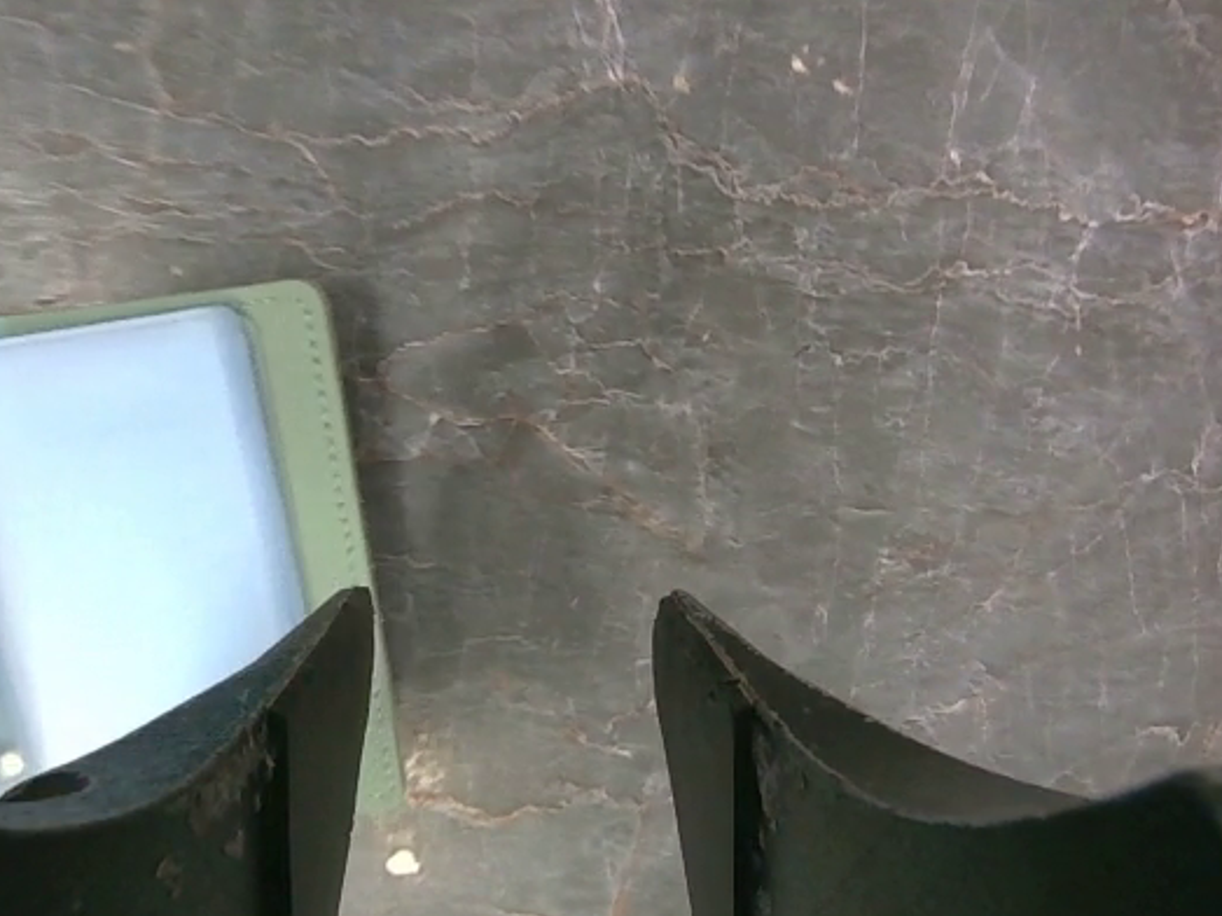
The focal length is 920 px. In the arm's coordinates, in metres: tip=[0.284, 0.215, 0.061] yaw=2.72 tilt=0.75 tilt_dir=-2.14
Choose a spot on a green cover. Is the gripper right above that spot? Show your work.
Green cover: at (286, 316)
Spot straight below the gripper: (479, 555)
Gap right in the picture ~ -0.038 m
Gap up in the picture ~ 0.050 m
Picture right, in the arm's axes = (cos(yaw), sin(yaw)) = (cos(2.72), sin(2.72)) = (-0.912, 0.409)
Picture up, in the arm's axes = (-sin(yaw), cos(yaw)) = (-0.409, -0.912)
Move = gap right * picture right + gap up * picture up = -0.038 * (-0.912, 0.409) + 0.050 * (-0.409, -0.912) = (0.014, -0.061) m
Goal = tip + move = (0.284, 0.215) + (0.014, -0.061) = (0.298, 0.154) m
Distance to move = sqrt(0.014**2 + (-0.061)**2) = 0.063 m
Lined up (within 0.02 m)? 0.063 >= 0.02, so no
